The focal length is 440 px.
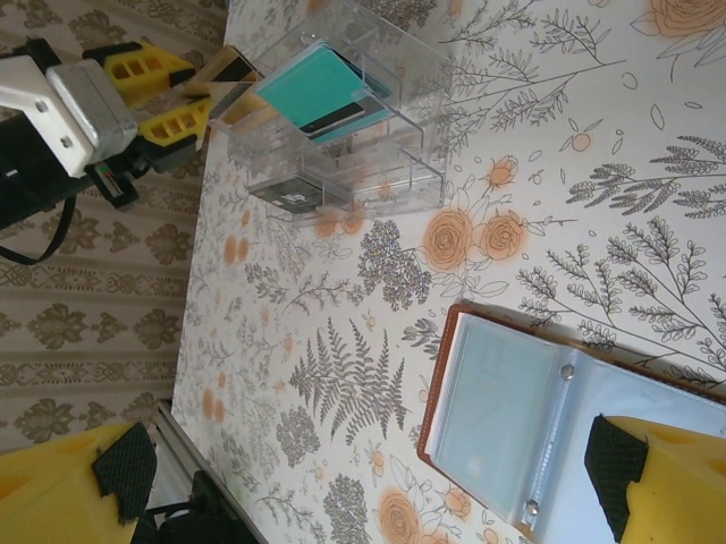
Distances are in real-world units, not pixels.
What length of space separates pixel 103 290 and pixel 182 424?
23.5 centimetres

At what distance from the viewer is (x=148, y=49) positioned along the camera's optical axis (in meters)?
0.298

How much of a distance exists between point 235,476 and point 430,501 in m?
0.297

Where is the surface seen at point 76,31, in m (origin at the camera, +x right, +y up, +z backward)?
(-0.404, 0.336, -0.611)

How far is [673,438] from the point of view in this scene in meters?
0.078

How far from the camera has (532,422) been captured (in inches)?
8.74

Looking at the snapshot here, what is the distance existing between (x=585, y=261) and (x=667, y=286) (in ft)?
0.124

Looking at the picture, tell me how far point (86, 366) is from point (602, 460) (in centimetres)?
75.4

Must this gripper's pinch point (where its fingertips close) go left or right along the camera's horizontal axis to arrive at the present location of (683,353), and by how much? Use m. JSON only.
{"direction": "right", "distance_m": 0.133}

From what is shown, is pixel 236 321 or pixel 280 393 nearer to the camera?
pixel 280 393

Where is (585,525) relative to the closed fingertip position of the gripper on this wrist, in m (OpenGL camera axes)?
(0.098, -0.079, -0.105)

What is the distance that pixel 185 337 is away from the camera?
0.671 m

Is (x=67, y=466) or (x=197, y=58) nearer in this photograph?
(x=67, y=466)

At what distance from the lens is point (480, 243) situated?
0.270 meters

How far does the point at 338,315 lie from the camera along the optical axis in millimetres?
374

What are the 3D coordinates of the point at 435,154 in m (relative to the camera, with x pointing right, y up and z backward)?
(0.048, 0.081, -0.307)

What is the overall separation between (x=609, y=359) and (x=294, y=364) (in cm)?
28.7

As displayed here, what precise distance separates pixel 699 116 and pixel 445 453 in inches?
8.48

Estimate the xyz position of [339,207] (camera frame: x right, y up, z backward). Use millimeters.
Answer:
(-23, 54, -379)

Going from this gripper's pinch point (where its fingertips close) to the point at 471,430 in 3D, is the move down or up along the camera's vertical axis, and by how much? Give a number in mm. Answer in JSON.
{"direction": "down", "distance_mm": 54}

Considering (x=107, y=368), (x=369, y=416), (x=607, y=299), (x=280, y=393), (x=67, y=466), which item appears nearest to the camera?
(x=67, y=466)

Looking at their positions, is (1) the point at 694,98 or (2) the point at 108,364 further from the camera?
(2) the point at 108,364

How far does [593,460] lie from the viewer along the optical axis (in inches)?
3.63

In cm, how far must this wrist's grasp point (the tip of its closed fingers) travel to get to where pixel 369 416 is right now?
25.0

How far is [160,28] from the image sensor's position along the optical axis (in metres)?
0.675

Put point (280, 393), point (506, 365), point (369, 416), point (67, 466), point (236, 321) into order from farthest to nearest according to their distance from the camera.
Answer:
point (236, 321), point (280, 393), point (369, 416), point (506, 365), point (67, 466)

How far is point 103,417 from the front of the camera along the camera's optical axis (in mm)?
690
